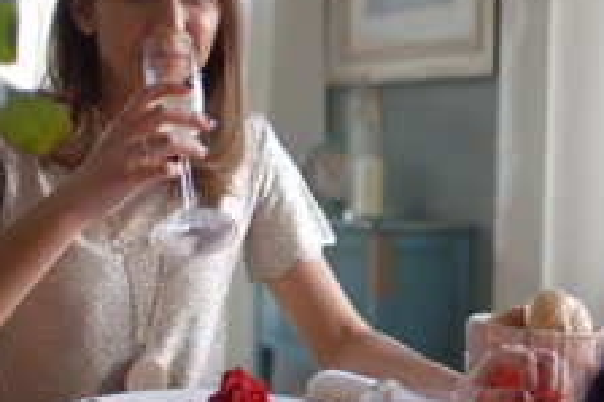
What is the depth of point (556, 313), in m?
1.313
